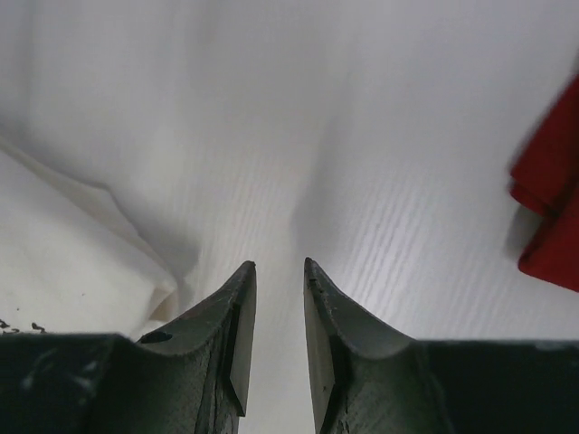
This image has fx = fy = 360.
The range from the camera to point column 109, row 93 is 7.4 inches.
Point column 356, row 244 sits 7.5 inches from the camera.
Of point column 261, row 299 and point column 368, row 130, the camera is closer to point column 368, row 130.
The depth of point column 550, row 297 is 7.3 inches.
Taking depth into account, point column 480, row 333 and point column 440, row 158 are 3.9 inches apart.
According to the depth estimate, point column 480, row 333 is 7.6 inches from the camera.
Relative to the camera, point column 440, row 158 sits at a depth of 6.9 inches.
